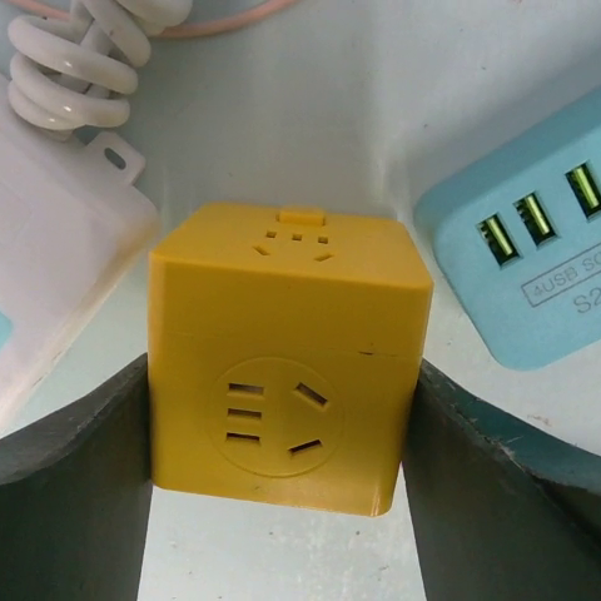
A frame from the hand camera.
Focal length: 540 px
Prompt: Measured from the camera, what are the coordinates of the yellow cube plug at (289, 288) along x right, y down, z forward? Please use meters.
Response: 0.002, -0.003, 0.109

